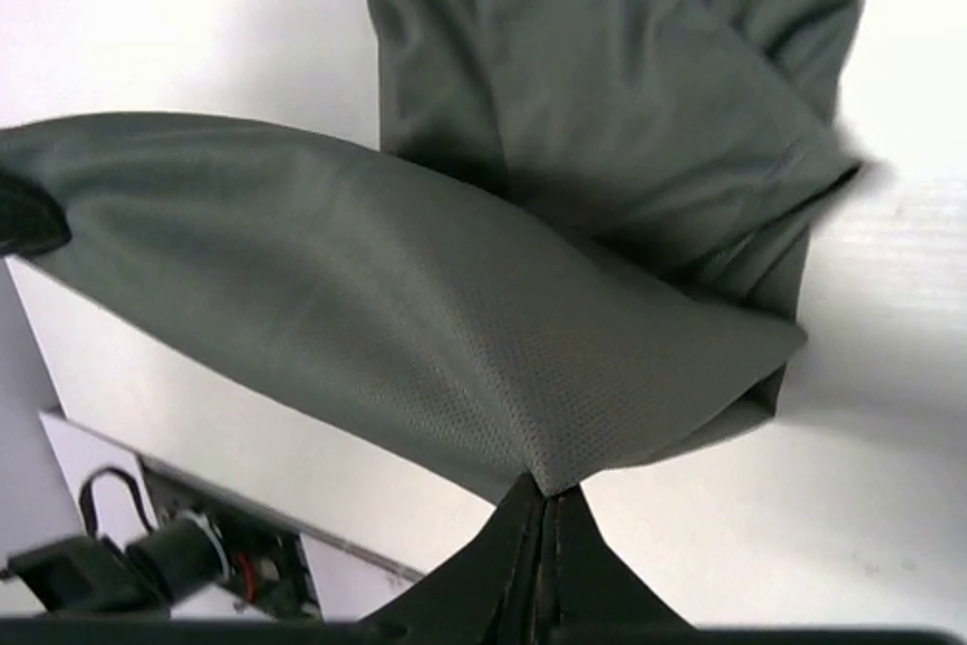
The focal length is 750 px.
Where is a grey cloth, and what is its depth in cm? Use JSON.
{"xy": [566, 329], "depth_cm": 16.2}
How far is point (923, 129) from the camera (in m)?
0.224
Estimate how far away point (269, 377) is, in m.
0.184
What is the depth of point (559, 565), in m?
0.095
